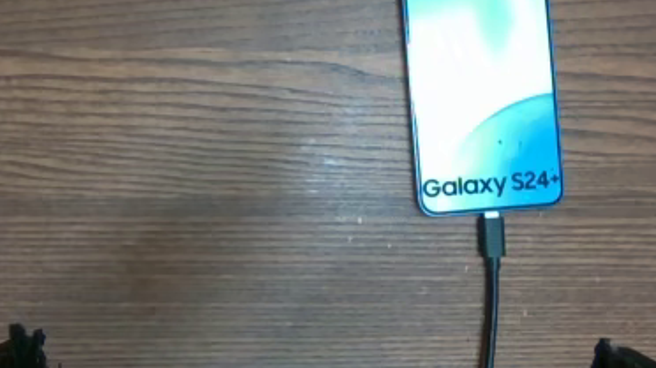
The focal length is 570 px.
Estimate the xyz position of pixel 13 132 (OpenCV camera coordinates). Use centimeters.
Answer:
(-15.2, -2.5, 27.4)

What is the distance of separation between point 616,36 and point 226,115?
209 millimetres

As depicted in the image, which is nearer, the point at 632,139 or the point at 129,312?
the point at 129,312

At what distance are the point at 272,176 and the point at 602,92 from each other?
0.179 m

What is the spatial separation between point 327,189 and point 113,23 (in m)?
0.133

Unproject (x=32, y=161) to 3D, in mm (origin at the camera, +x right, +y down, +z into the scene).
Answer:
(-143, -11, 275)

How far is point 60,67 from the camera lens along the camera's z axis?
27.6 cm

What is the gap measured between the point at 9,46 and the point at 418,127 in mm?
204

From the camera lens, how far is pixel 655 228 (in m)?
0.304

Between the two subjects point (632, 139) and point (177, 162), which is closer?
point (177, 162)

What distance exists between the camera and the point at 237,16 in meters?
0.284

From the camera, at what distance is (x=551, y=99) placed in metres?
0.289

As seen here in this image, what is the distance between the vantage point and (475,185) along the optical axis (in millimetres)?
286

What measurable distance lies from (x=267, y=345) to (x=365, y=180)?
9.6 cm

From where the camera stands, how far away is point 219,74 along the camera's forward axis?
283 millimetres

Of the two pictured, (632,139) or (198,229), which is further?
(632,139)

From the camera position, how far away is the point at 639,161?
0.303 metres

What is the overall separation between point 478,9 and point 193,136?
15.6 centimetres

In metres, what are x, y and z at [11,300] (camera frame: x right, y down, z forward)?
(-0.152, 0.056, 0.275)

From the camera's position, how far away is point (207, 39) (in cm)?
28.3

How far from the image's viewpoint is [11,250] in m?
0.275
